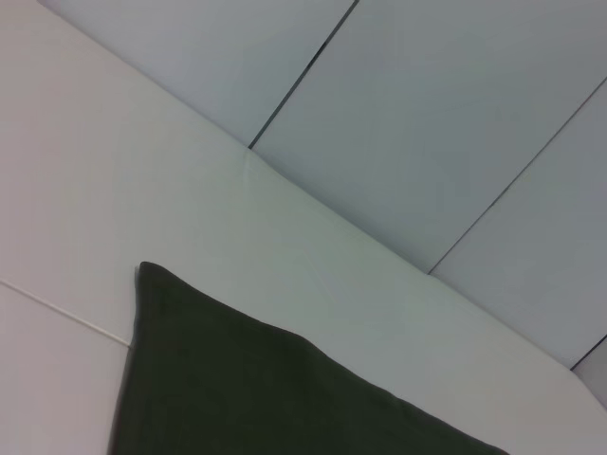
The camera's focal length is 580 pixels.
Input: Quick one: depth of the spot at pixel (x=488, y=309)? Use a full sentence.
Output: The range from the camera to the spot at pixel (x=488, y=309) is 103.2 cm.
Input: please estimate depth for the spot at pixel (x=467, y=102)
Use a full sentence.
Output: From the lens, the spot at pixel (x=467, y=102) is about 86.7 cm away.
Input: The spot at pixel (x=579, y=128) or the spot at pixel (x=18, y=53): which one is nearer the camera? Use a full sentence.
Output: Of the spot at pixel (x=579, y=128) and the spot at pixel (x=18, y=53), the camera is closer to the spot at pixel (x=18, y=53).
